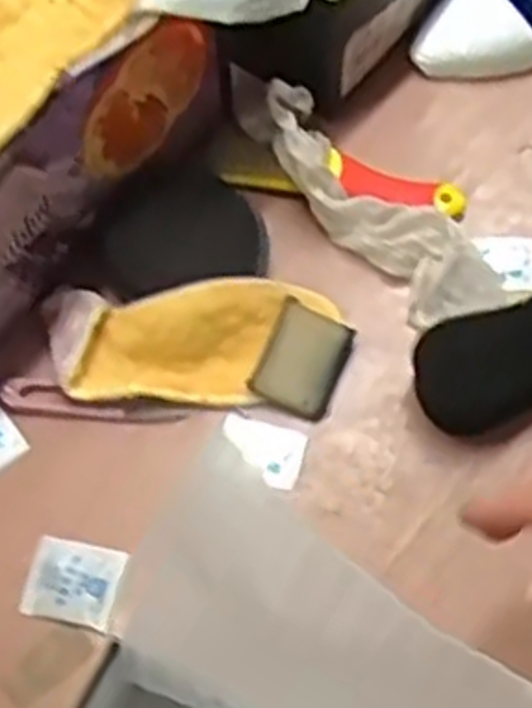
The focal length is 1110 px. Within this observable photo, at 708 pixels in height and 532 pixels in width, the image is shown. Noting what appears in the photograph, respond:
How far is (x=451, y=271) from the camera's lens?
660 millimetres

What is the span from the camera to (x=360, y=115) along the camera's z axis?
72.3 centimetres

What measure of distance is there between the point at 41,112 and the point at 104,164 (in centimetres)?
8.8

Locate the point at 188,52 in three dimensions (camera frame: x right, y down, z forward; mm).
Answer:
(-41, -164, 644)

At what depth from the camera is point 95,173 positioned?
0.642 m

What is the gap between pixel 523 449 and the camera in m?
0.619

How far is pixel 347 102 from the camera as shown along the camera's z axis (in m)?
0.729

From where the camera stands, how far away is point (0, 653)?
0.580m

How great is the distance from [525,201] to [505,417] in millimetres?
152

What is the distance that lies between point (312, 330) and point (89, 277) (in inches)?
5.31

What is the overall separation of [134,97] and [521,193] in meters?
0.245

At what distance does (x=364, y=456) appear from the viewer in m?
0.625

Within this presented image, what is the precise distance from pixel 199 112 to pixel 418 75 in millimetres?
152

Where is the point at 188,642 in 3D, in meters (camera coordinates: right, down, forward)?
(-0.033, 0.120, 0.456)

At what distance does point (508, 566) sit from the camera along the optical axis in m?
0.594

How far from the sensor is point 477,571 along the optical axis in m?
0.598

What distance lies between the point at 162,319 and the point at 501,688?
0.330 metres

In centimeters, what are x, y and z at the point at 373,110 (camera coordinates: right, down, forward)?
(6.9, -15.3, 72.6)
